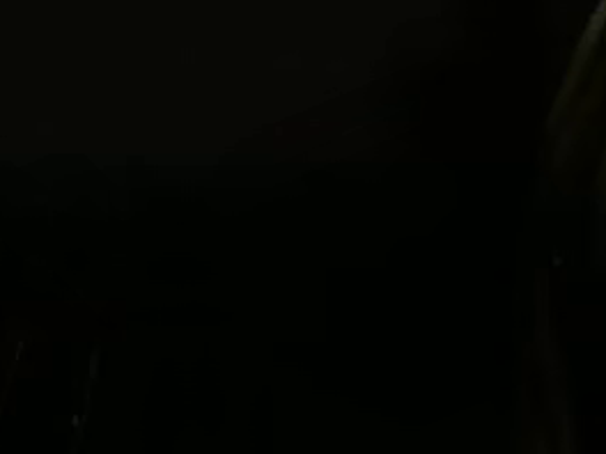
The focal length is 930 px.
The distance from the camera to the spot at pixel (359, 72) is 27 inches.
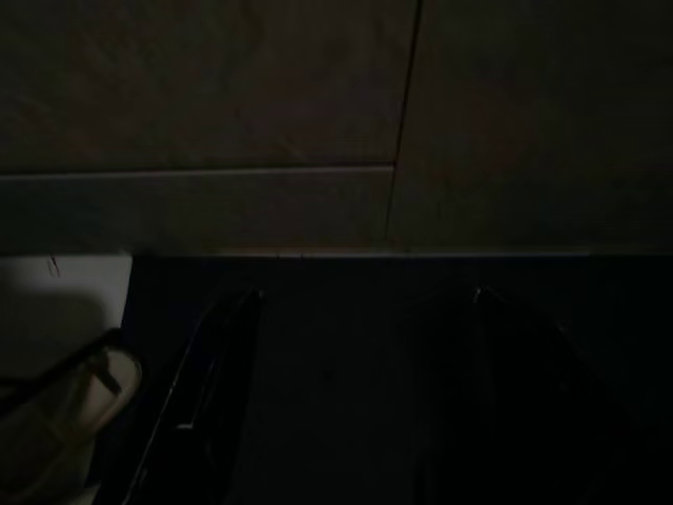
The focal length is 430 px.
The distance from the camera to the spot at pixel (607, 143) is 16 inches.
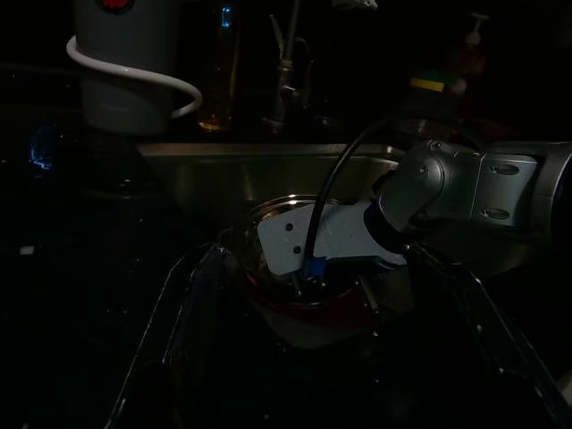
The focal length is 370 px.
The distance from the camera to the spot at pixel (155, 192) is 13 inches.
